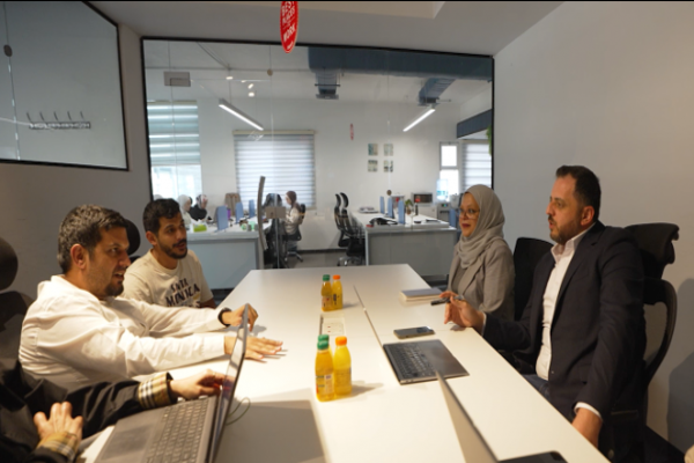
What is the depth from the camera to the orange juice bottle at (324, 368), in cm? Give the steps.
Edges: (322, 334), (325, 401)
Physical span across the view ≈ 19.0 cm
Apparent span = √((325 - 322)² + (401 - 334)²) = 67 px
Focal length ≈ 370 px
Depth = focal length · physical span / apparent span = 370 · 19.0 / 67 = 104.9 cm
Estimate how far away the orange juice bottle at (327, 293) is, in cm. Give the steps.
Edges: (325, 274), (327, 311)
Physical span across the view ≈ 19.0 cm
Apparent span = √((327 - 325)² + (311 - 274)²) = 37 px
Depth = focal length · physical span / apparent span = 370 · 19.0 / 37 = 190.0 cm
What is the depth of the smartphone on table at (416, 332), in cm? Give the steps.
Edges: (394, 334), (433, 330)
Physical span across the view ≈ 16.3 cm
Apparent span = √((433 - 394)² + (334 - 330)²) = 39 px
Depth = focal length · physical span / apparent span = 370 · 16.3 / 39 = 154.6 cm
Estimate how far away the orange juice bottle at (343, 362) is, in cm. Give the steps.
Edges: (341, 335), (343, 396)
Physical span across the view ≈ 18.0 cm
Apparent span = √((343 - 341)² + (396 - 335)²) = 61 px
Depth = focal length · physical span / apparent span = 370 · 18.0 / 61 = 109.2 cm
